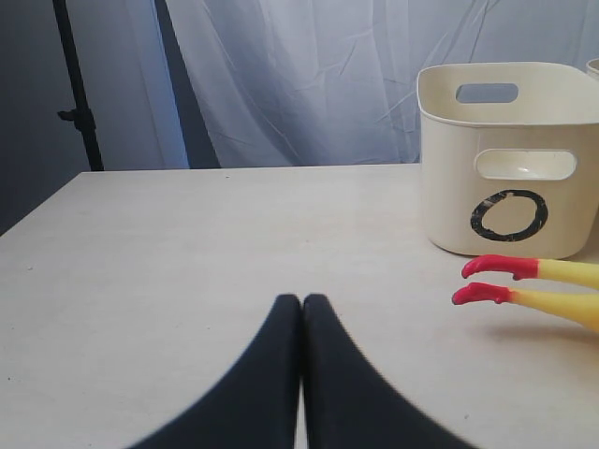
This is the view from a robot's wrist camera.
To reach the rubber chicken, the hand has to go right.
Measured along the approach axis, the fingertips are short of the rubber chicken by 20 centimeters.
